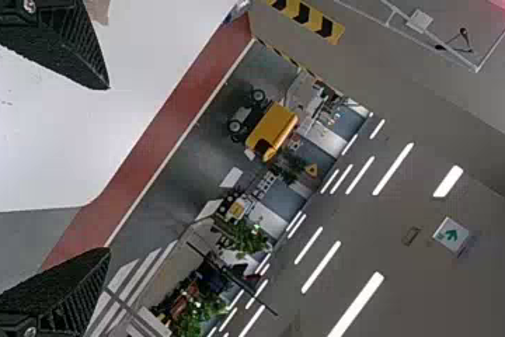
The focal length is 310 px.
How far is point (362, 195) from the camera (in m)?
6.969
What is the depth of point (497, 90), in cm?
186.7
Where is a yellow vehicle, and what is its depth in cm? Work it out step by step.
Pixel: (274, 129)
Opposite edges: (256, 152), (287, 109)
Span in pixels = √((287 − 256)² + (152 − 109)²) = 53 px
Physical span ≈ 71.5 cm
Distance from the camera = focal length × physical span ÷ span in pixels = 310 × 71.5 ÷ 53 = 418.2 cm
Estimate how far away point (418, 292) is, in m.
2.869
